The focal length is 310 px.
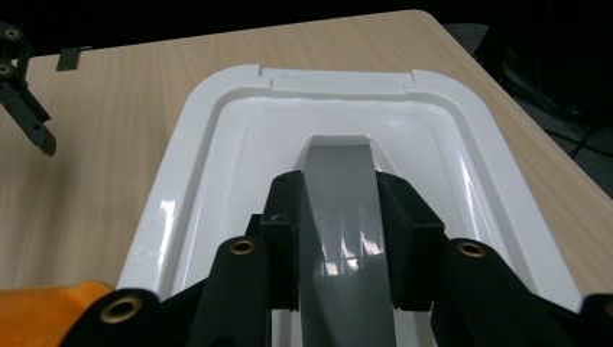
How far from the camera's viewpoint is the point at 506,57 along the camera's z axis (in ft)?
4.545

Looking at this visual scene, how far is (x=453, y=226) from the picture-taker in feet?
0.464

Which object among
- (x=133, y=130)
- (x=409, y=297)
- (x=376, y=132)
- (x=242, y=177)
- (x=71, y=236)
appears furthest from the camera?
(x=133, y=130)

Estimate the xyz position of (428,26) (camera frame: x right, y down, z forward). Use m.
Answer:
(0.186, -0.224, 0.473)

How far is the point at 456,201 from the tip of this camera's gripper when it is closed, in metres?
0.074

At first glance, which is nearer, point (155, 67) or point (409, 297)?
point (409, 297)

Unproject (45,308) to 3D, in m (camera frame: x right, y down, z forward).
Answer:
(-0.133, 0.069, 0.159)

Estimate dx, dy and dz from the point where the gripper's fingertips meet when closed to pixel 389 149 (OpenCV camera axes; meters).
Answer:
(0.036, -0.022, 0.057)

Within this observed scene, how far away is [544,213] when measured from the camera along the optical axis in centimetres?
29.2

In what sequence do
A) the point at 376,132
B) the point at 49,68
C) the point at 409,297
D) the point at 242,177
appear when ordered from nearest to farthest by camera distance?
the point at 409,297 < the point at 242,177 < the point at 376,132 < the point at 49,68

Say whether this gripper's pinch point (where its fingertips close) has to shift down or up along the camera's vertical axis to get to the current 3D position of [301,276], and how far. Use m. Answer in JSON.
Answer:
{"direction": "down", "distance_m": 0.017}

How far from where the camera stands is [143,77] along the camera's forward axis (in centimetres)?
38.0

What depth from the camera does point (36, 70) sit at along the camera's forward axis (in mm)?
381

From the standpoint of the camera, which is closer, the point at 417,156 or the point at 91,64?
the point at 417,156

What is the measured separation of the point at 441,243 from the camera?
72mm

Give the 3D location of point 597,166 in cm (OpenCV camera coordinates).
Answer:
(114.6, -3.0, 122.2)

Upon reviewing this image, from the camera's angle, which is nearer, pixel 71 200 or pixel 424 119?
pixel 424 119

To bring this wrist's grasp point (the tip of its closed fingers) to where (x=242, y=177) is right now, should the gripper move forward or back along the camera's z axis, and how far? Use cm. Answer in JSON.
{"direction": "forward", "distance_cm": 3.9}

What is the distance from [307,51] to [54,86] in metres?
0.309

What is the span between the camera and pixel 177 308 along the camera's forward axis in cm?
6.4

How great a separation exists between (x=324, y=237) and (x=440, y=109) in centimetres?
14.2

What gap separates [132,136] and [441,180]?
30.4 centimetres

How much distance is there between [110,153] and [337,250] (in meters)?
0.311

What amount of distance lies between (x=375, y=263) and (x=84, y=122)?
0.370 m

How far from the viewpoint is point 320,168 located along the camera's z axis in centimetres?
9.7

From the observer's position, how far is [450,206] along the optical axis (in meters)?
0.149

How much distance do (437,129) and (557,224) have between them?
0.662 feet
